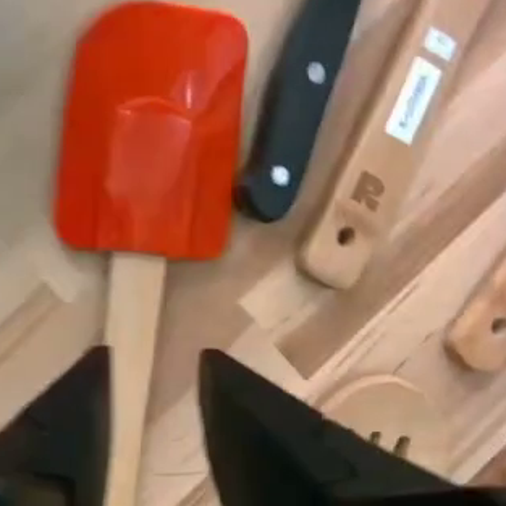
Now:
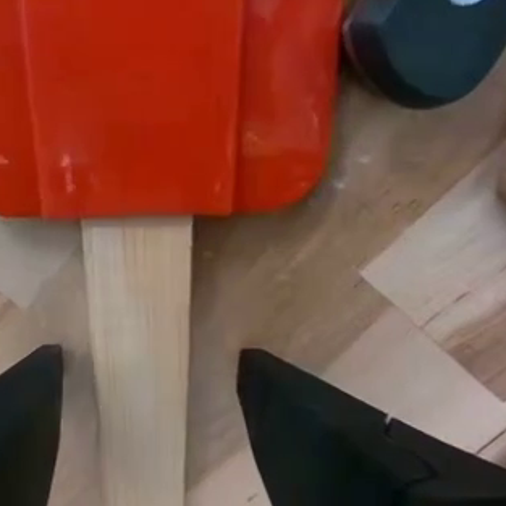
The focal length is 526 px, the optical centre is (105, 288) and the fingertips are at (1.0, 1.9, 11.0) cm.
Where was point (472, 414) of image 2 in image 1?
[292, 387]
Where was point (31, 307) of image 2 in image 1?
[70, 304]
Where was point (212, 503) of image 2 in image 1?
[154, 443]
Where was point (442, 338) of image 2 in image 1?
[277, 342]
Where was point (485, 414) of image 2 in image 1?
[298, 387]
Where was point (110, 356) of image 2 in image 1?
[116, 334]
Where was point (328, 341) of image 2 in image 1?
[224, 338]
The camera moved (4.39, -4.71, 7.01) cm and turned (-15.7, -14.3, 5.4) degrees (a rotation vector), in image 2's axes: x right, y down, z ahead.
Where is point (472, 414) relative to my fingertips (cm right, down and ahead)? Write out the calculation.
Match in image 1: (292, 387)
Lens distortion: small
Corrected for the turn = (292, 387) rotated by (15.7, 14.3, -5.4) degrees = (458, 217)
Parallax in y = 217 - 414 = -197 px
Pixels from centre = 217 - 288 = -71 px
Depth = (focal length * move down - pixels from centre * move ahead) / parallax = (526 * (-4.71) - (-71) * 7.01) / (-197) = (-2477.46 - (-497.71)) / (-197) = -1979.75 / (-197) = 10.0 cm
Right of the camera: about 7.1 cm
Down from the camera: about 2.5 cm
Offset = (right, down, depth) - fingertips = (7.1, 2.5, 10.0) - (1.0, 1.9, 11.0) = (6.1, 0.6, -1.0) cm
Between the fingers? no
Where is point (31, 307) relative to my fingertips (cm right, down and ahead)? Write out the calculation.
Match in image 1: (70, 304)
Lens distortion: small
Corrected for the turn = (70, 304) rotated by (15.7, 14.3, -5.4) degrees = (199, 153)
Parallax in x = 199 - 31 = 168 px
Pixels from centre = 199 - 105 = 94 px
Depth = (focal length * move right - pixels from centre * move ahead) / parallax = (526 * 4.39 - 94 * 7.01) / 168 = (2309.14 - 658.94) / 168 = 1650.2 / 168 = 9.8 cm
Right of the camera = (x - centre x) * depth / focal length = (31 - 105) * 9.8 / 526 = -1.4 cm
Down from the camera = (y - centre y) * depth / focal length = (307 - 288) * 9.8 / 526 = 0.4 cm
Offset = (right, down, depth) - fingertips = (-1.4, 0.4, 9.8) - (1.0, 1.9, 11.0) = (-2.4, -1.5, -1.2) cm
Between the fingers? no
